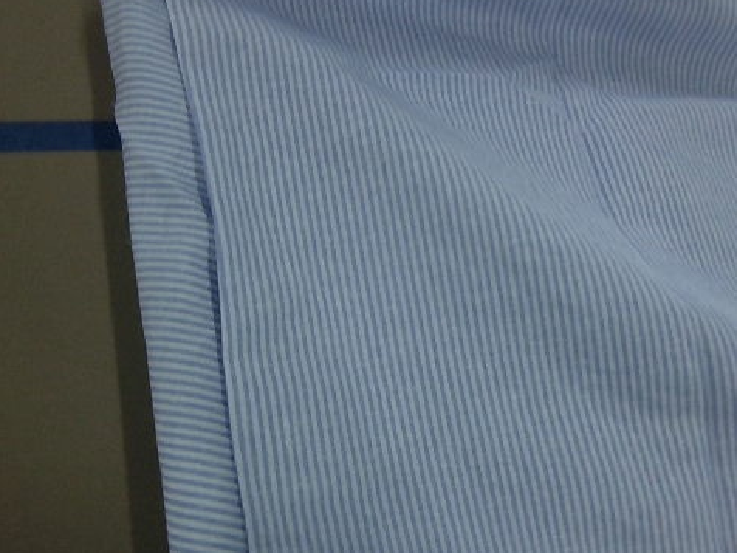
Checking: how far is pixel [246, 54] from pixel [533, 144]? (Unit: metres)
0.092
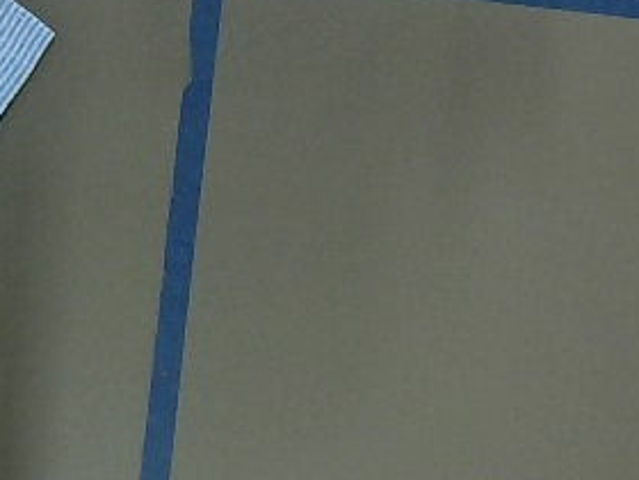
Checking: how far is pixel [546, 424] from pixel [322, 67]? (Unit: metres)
0.145
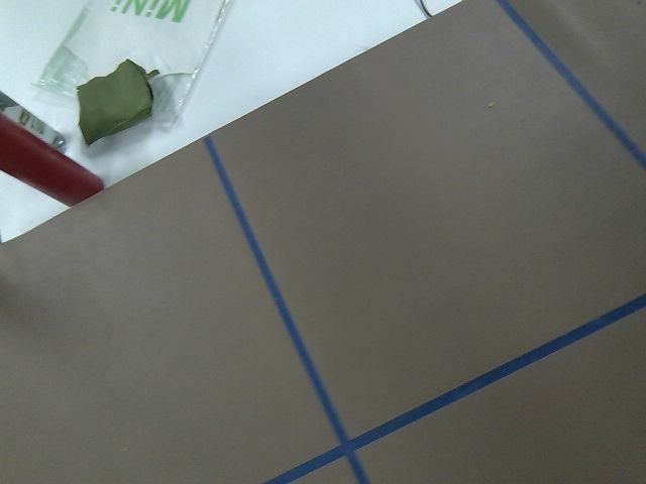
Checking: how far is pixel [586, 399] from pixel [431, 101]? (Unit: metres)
0.347
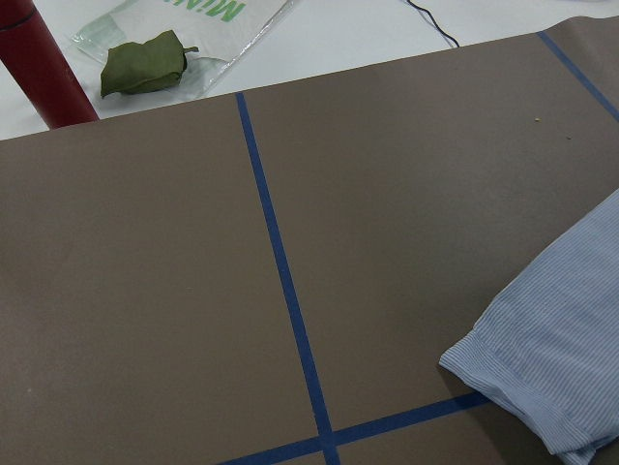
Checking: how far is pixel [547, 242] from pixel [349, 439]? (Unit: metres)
0.250
